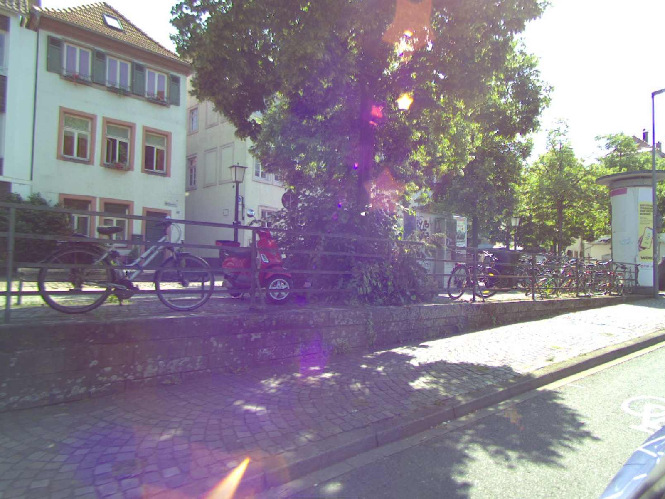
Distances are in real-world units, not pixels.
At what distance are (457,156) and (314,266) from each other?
670 cm

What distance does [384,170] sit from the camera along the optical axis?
1462 cm

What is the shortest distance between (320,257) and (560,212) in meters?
22.2

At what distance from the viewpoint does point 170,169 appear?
1848 cm

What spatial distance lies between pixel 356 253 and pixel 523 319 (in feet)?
14.6

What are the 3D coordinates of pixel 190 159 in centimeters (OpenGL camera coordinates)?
(-906, 553, -2608)

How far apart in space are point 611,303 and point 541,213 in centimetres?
1357

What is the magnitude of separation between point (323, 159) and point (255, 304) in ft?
27.0

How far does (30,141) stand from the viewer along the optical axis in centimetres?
1489

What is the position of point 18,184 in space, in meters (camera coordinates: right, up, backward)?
(-11.46, 2.30, -14.65)

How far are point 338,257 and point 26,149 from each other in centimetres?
1425

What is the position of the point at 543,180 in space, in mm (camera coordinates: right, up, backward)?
(11070, 3482, -22017)

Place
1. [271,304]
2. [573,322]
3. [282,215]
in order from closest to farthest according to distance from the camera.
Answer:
[271,304]
[282,215]
[573,322]

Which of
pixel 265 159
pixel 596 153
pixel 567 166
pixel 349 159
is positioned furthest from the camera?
pixel 567 166

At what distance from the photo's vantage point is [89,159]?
53.3 feet

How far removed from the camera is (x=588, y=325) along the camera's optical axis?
27.0ft

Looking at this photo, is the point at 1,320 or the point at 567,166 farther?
the point at 567,166

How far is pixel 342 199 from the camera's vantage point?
7285 millimetres

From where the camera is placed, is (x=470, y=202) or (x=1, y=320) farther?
(x=470, y=202)

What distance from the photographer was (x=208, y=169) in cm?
2440

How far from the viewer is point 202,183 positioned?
24.7 m

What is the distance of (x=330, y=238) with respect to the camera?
6.98 m

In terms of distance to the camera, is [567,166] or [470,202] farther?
[567,166]
